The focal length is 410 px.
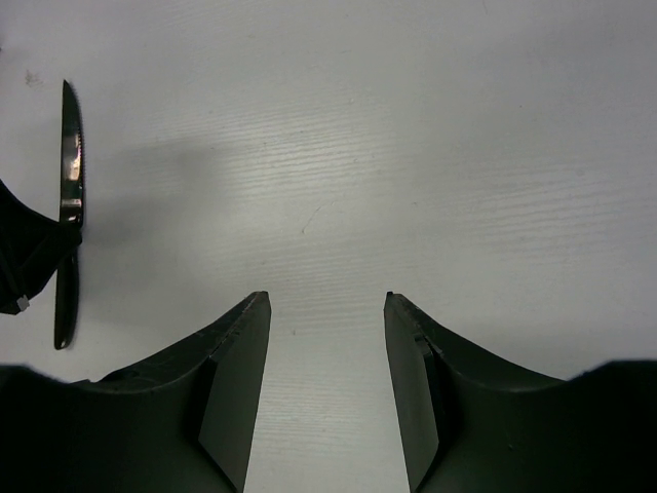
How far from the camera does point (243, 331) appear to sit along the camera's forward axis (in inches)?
4.16

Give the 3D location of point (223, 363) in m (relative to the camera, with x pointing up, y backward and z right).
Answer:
(-0.025, -0.087, -0.022)

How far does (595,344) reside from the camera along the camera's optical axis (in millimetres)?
224

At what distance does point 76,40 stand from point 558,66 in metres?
0.35

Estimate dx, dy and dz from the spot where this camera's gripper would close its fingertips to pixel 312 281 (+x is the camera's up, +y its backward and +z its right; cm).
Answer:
(-0.4, -12.0, -0.8)

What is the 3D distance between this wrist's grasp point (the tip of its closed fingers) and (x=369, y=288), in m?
0.11

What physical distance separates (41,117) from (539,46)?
1.222 ft

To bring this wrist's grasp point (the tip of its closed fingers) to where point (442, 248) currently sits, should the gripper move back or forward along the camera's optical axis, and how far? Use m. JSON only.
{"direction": "forward", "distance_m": 0.097}

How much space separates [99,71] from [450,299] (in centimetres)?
31.3

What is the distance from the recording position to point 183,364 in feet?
0.27

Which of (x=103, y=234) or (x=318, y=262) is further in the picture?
(x=103, y=234)

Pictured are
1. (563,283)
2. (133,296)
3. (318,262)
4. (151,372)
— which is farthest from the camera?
(133,296)

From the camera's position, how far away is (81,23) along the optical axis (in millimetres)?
319

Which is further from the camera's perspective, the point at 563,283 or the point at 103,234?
the point at 103,234

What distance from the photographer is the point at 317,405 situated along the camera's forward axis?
27.0 cm

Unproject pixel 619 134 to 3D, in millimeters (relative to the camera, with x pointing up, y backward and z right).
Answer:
(61, -219, 161)

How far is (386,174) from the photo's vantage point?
254mm

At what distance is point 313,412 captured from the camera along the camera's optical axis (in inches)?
10.65

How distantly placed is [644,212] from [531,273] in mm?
66

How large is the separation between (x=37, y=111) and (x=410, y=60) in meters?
0.30

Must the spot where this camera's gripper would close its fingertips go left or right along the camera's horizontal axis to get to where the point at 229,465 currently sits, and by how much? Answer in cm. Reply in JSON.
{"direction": "left", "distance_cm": 2.2}

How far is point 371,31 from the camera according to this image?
256 millimetres

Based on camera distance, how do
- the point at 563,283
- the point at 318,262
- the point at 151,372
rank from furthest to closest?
1. the point at 318,262
2. the point at 563,283
3. the point at 151,372

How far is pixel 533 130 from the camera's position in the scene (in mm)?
231

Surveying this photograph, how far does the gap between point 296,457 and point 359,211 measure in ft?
0.57

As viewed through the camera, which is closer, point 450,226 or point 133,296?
point 450,226

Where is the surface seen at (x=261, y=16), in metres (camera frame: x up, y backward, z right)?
(0.157, -0.276, -0.044)
